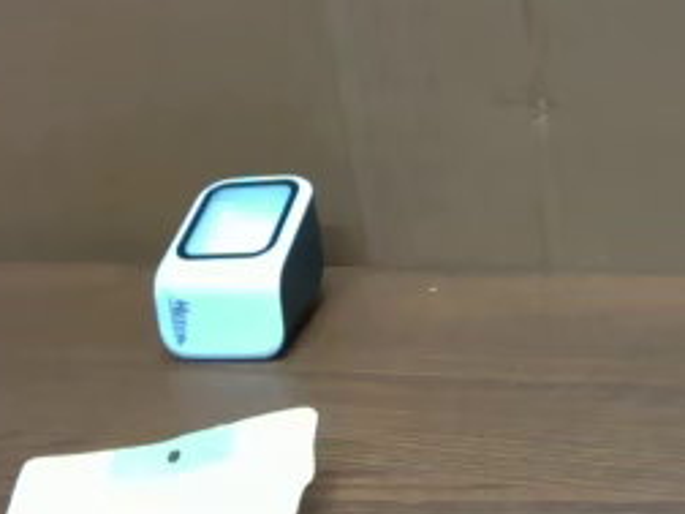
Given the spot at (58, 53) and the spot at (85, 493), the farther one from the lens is the spot at (58, 53).
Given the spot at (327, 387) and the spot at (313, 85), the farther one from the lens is the spot at (313, 85).
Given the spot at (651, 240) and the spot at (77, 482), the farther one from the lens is the spot at (651, 240).
